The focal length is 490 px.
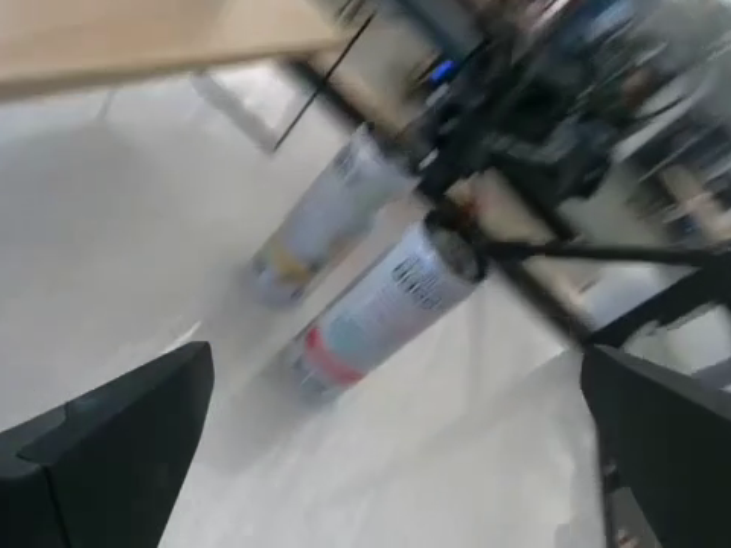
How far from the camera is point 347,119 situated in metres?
0.752

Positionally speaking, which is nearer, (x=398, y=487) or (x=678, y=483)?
(x=678, y=483)

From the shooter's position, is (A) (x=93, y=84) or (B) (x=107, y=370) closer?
(A) (x=93, y=84)

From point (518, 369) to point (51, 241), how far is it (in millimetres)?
517

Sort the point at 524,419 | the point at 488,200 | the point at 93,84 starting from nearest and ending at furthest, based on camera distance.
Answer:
the point at 93,84, the point at 524,419, the point at 488,200

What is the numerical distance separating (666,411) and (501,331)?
58.8 cm

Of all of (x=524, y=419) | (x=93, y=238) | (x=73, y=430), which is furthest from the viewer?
(x=524, y=419)

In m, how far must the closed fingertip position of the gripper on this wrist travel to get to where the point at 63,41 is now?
0.203

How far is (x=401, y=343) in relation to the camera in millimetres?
330

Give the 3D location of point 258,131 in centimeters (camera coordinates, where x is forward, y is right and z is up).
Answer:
(57.4, -12.6, 16.6)

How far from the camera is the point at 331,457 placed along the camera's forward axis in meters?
0.368

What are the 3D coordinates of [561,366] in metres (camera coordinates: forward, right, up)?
(0.703, 0.277, -0.131)

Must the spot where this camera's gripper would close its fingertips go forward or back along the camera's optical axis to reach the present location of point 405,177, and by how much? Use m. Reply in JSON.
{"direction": "forward", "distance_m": 0.219}

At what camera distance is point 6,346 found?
0.276 metres

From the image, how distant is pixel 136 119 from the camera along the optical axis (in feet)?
1.485

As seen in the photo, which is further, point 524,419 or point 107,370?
point 524,419

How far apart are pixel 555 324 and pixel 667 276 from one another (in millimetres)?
194

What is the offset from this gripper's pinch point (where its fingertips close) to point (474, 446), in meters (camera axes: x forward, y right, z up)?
(0.366, 0.097, -0.147)

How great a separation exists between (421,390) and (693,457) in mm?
406

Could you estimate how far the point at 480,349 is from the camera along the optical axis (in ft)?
1.938

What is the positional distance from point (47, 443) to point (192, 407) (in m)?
0.034

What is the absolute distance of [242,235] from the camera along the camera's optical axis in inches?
17.69

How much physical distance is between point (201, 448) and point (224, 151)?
314mm

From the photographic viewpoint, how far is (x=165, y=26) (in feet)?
0.867

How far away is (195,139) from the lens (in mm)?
490

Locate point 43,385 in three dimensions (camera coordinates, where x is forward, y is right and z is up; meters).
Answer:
(0.273, -0.183, -0.064)

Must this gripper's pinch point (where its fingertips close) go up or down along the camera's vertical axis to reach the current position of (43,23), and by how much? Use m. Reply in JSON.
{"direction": "up", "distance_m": 0.126}
